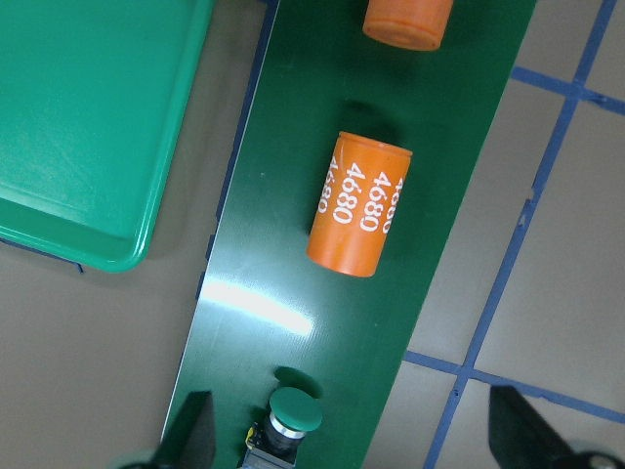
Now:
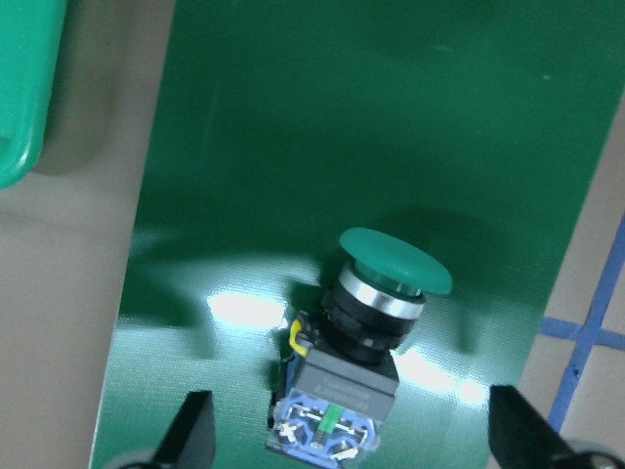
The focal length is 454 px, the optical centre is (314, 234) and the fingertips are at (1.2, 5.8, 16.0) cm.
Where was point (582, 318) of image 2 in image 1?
[461, 361]
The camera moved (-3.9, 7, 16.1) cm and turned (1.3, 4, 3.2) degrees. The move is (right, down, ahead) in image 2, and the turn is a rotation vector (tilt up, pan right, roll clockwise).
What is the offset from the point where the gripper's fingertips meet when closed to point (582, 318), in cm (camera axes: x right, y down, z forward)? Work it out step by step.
In image 1: (461, 361)
Lens distortion: small
Without the rotation = (461, 361) rotated by (-1.3, -4, -3.2) degrees = (435, 362)
Parallax in x = 435 - 582 = -147 px
Pixels from centre = 435 - 314 = 121 px
Depth = (focal length · move right - pixels from centre · move ahead) / parallax = (454 · (-3.9) - 121 · 16.1) / (-147) = (-1770.6 - 1948.1) / (-147) = -3718.7 / (-147) = 25.3 cm
Right of the camera = (x - centre x) · depth / focal length = (582 - 314) · 25.3 / 454 = 14.9 cm
Down from the camera = (y - centre y) · depth / focal length = (318 - 234) · 25.3 / 454 = 4.7 cm
Offset = (right, down, depth) - fingertips = (14.9, 4.7, 25.3) - (1.2, 5.8, 16.0) = (13.7, -1.1, 9.3) cm
Between the fingers? no
